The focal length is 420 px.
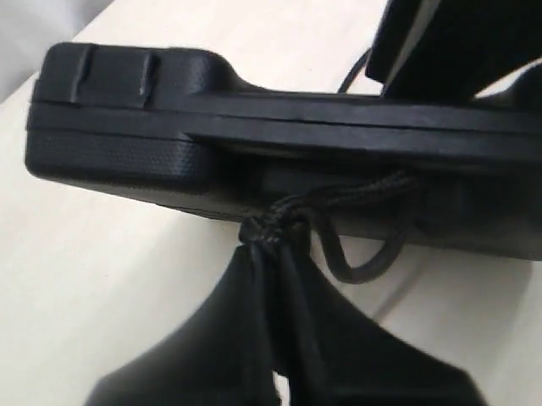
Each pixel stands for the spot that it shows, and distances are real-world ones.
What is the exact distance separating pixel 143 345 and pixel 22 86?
0.312 meters

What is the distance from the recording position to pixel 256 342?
68 millimetres

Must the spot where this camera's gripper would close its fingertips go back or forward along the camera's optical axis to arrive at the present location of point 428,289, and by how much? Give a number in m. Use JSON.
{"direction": "forward", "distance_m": 0.185}

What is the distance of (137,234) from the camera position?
373mm

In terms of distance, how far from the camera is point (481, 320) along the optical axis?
0.289m

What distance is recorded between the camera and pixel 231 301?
84 millimetres

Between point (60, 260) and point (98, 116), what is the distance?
29.1 centimetres

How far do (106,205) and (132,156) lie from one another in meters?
0.280

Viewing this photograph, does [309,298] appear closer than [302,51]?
Yes

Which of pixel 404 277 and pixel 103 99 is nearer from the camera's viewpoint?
pixel 103 99

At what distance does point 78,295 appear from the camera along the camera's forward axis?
0.363m

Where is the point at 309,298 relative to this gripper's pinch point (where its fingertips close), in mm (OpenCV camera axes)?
(6, -9, -35)

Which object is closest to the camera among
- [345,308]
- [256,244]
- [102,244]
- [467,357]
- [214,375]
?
[214,375]

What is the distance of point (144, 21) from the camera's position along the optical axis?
1.515 ft

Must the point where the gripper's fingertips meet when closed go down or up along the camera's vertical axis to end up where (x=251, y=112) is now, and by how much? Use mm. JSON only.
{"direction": "up", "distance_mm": 53}

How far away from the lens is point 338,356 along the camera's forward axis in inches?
2.43

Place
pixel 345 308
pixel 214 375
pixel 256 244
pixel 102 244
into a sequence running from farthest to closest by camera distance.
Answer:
pixel 102 244 > pixel 256 244 > pixel 345 308 > pixel 214 375

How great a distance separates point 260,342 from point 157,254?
31.2cm

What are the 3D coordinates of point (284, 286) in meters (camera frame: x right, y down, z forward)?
(0.003, 0.023, 0.093)

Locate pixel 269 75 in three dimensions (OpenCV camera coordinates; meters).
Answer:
(0.000, -0.105, 0.404)

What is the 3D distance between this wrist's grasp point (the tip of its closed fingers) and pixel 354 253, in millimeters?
202

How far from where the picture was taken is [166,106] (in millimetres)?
131

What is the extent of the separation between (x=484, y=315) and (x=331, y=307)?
259 mm

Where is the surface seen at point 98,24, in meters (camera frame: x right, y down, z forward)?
(-0.191, -0.178, 0.471)

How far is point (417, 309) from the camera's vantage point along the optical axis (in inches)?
11.88

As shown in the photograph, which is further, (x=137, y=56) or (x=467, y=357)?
(x=467, y=357)
